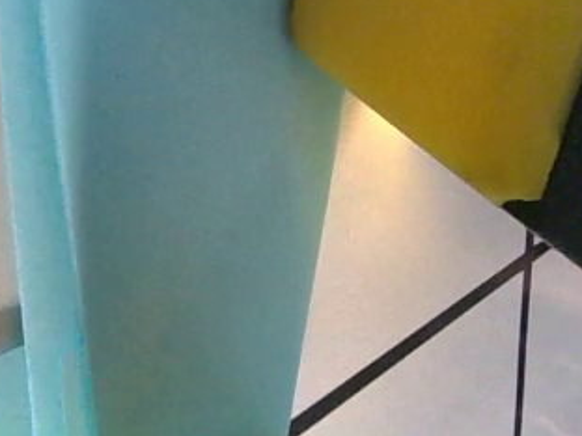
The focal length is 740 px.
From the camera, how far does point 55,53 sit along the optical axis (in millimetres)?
72

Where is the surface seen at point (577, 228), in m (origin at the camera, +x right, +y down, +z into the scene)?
(0.028, 0.001, 0.074)

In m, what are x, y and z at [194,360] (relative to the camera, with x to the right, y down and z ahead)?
(-0.013, 0.019, 0.096)

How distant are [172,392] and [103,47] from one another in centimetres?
4.4

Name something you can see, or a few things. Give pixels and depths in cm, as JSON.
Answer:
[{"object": "paper", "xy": [198, 140], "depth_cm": 8.8}]

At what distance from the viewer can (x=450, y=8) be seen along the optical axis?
7.8 cm

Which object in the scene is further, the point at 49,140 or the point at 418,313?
the point at 418,313

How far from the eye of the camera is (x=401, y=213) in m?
0.124

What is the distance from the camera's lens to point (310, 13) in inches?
3.58

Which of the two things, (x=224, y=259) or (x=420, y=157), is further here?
(x=420, y=157)

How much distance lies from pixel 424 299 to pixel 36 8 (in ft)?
0.293

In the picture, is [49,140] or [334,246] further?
[334,246]

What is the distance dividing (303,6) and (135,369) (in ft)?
0.162

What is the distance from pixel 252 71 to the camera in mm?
93

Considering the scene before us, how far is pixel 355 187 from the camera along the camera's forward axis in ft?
0.372

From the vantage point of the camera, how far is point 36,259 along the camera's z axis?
76 millimetres

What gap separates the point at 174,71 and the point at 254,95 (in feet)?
0.044

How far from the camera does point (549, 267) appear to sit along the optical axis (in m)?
0.176
